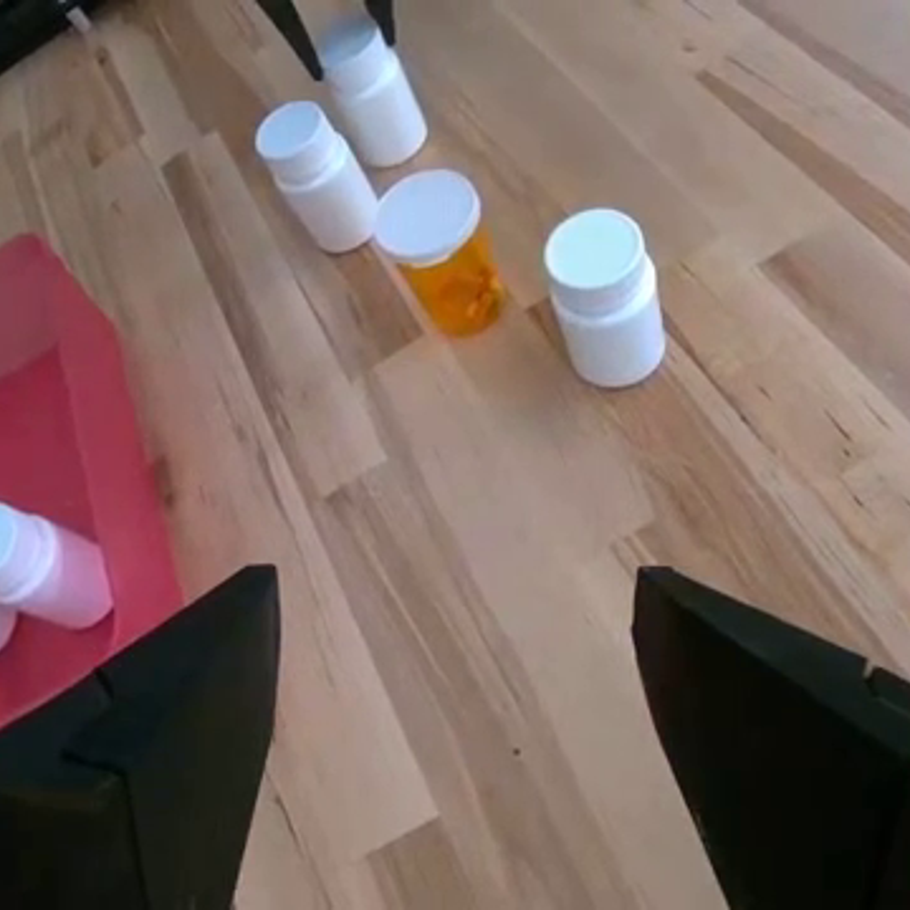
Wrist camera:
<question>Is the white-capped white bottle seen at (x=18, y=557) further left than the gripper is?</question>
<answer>yes</answer>
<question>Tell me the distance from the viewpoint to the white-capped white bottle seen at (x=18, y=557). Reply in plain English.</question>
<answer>The distance between the lens and the white-capped white bottle seen at (x=18, y=557) is 0.338 m.</answer>
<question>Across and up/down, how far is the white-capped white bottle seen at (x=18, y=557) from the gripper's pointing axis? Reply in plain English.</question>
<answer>The sideways and vertical offset from the gripper's axis to the white-capped white bottle seen at (x=18, y=557) is 0.165 m left and 0.103 m down.</answer>
